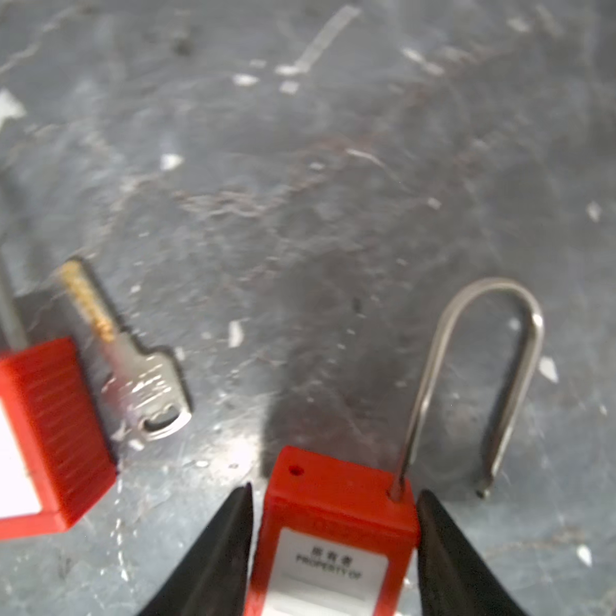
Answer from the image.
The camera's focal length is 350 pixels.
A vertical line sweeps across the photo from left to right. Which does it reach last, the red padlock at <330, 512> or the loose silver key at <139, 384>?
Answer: the red padlock
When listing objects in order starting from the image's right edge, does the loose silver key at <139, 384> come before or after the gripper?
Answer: after
